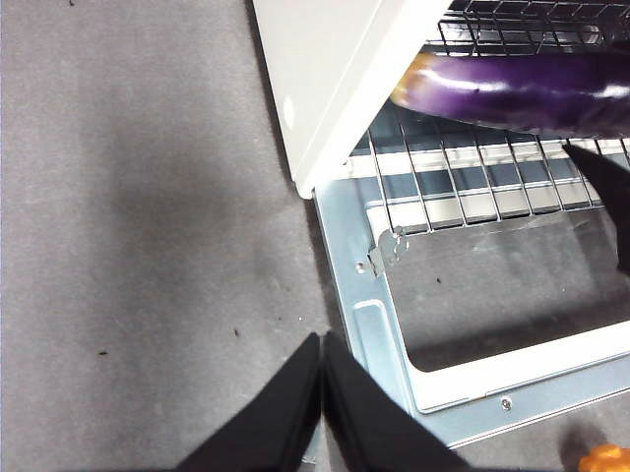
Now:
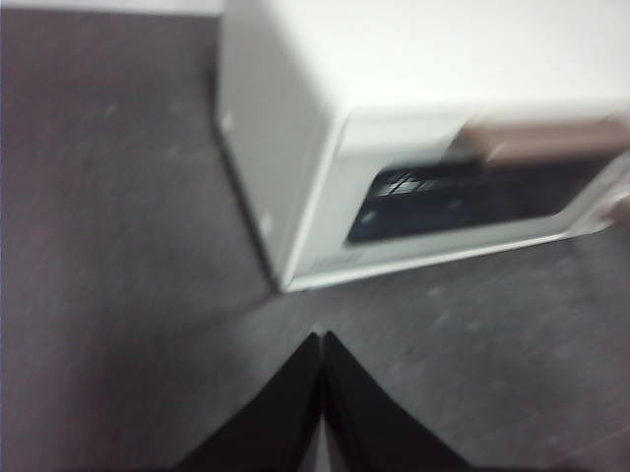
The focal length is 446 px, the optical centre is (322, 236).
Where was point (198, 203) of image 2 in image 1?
[208, 67]
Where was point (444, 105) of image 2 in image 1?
out of view
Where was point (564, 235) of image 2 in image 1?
out of view
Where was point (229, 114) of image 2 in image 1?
out of view
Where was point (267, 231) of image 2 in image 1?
[288, 124]
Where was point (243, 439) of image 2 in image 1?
on the gripper
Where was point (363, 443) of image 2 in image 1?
on the gripper
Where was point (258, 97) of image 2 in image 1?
out of view
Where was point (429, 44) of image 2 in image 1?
out of view
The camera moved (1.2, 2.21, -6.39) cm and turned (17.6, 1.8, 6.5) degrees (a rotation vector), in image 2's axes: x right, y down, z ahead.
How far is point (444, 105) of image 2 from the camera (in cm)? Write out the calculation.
In image 1: out of view, so can't triangulate
Depth by eye ≈ 23.1 cm
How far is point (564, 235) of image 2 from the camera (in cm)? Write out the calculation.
In image 1: out of view, so can't triangulate
Depth by eye ≈ 45.8 cm
